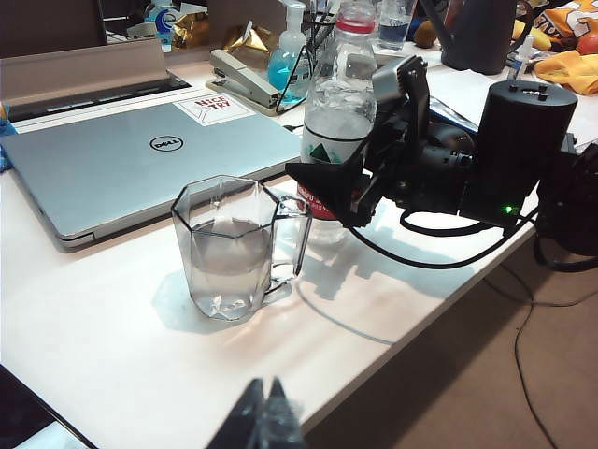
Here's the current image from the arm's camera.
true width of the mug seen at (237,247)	10.2 centimetres.
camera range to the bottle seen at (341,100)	35.7 centimetres.
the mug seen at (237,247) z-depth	30.2 centimetres.
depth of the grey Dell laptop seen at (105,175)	47.0 centimetres.
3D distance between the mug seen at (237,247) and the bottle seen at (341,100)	15.4 centimetres.
